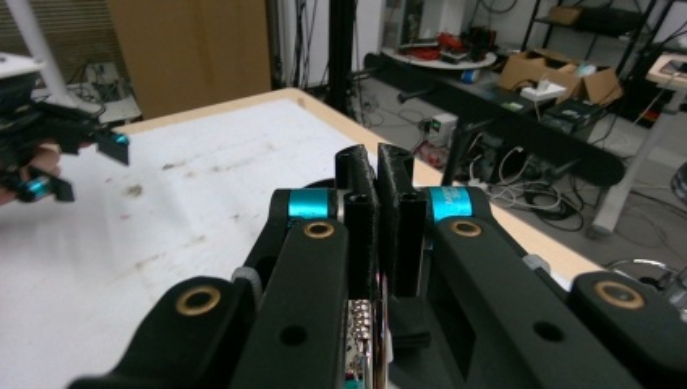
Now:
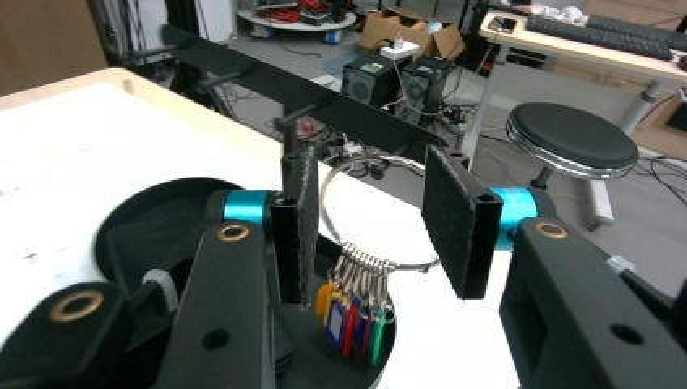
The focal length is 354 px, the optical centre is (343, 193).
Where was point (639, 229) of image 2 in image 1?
out of view
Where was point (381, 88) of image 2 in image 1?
[520, 127]
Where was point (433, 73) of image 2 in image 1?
[579, 118]
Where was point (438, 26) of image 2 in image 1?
[591, 70]
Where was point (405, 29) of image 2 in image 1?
[552, 72]
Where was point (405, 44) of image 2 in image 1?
[550, 86]
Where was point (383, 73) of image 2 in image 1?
[523, 113]
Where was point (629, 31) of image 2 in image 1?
out of view
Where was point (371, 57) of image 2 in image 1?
[510, 97]
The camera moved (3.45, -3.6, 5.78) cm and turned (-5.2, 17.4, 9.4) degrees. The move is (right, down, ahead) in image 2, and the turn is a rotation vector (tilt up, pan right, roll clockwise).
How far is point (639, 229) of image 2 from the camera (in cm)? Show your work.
Match in image 1: out of view, so can't triangulate
Depth by eye ≈ 146.2 cm
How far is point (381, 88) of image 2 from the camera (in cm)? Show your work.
Match in image 1: (520, 127)
Lens distortion: small
Corrected for the turn = (520, 127) rotated by (5.2, -17.4, -9.4) degrees = (389, 83)
Parallax in x = 389 - 381 = 8 px, too small to triangulate
Depth by eye ≈ 157.8 cm
